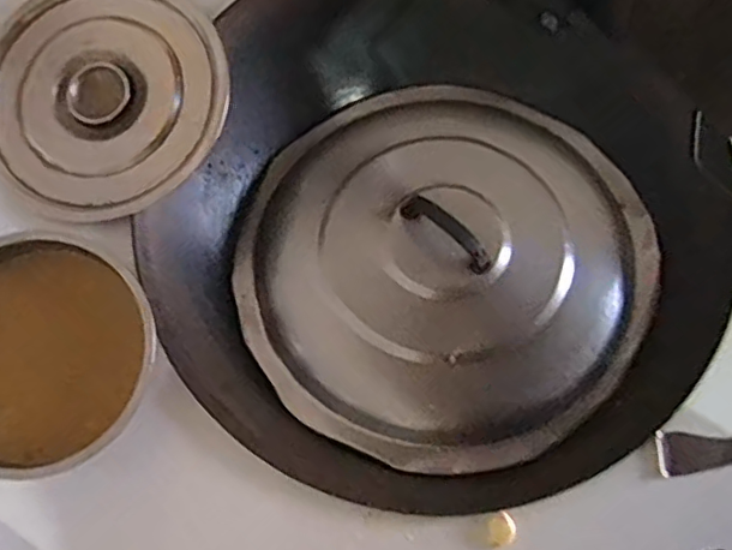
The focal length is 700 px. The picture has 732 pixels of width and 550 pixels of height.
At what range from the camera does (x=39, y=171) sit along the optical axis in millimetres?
708

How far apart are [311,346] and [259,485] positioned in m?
0.143

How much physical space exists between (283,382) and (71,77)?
1.221 ft

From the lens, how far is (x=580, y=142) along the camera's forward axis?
2.589 feet

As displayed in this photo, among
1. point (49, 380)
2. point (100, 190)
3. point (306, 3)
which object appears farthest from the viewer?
point (306, 3)

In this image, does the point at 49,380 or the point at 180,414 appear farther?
the point at 180,414

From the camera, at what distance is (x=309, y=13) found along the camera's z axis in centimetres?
77.8

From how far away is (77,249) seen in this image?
0.598m

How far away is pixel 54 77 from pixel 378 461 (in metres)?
0.508

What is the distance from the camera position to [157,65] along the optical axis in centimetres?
71.3

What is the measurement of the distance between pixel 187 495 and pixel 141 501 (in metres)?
0.041

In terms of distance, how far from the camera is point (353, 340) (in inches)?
26.91

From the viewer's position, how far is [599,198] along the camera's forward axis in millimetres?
750

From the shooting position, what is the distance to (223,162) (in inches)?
30.51

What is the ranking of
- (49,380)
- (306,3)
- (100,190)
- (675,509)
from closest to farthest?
(49,380)
(675,509)
(100,190)
(306,3)

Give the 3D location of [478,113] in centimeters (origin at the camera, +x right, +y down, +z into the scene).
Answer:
(12.6, -18.1, 78.8)

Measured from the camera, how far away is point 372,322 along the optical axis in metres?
0.684

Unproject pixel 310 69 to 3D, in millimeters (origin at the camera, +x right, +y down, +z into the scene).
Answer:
(-63, -234, 804)

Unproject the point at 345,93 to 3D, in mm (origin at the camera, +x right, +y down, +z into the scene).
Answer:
(-24, -213, 826)

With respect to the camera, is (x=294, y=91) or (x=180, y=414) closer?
(x=180, y=414)

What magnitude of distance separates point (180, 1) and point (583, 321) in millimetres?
521

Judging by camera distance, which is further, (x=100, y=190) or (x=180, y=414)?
(x=100, y=190)

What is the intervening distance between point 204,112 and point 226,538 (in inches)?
15.83
